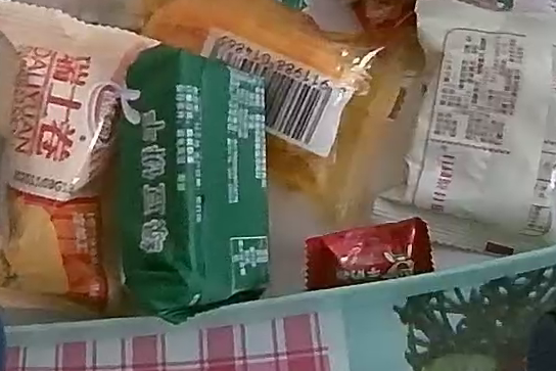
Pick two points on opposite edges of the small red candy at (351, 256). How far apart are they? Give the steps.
True size ≈ 4.0 cm
Edge pixels: (306, 264), (430, 243)
Size in the image = √((430 − 306)² + (264 − 243)²) = 126 px
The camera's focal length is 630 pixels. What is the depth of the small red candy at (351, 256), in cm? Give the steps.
Depth = focal length × true size ÷ size in the image = 630 × 4.0 ÷ 126 = 20.0 cm
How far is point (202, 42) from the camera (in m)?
0.21
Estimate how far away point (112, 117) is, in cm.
18.6
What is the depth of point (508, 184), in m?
0.19
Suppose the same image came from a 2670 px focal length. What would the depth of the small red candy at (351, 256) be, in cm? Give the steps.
Depth = focal length × true size ÷ size in the image = 2670 × 4.0 ÷ 126 = 84.8 cm
